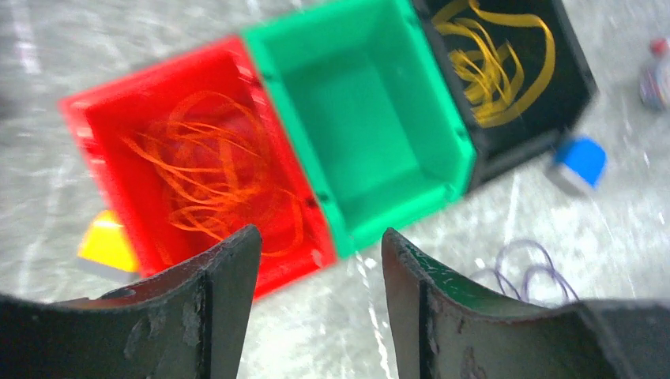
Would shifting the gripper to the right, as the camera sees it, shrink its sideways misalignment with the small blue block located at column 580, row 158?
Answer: yes
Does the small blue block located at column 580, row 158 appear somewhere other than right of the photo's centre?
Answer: no
